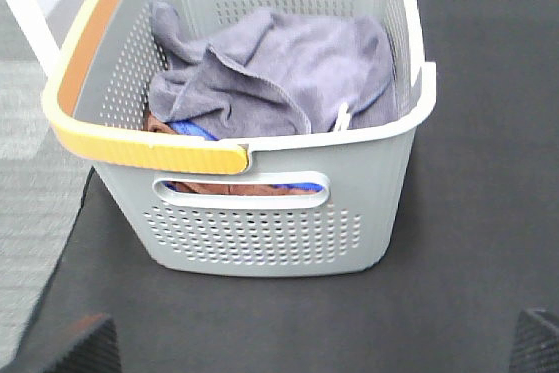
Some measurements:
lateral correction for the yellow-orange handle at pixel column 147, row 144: left 10cm
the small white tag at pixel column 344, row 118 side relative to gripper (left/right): right
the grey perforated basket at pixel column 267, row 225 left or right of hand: left
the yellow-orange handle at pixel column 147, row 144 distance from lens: 30cm
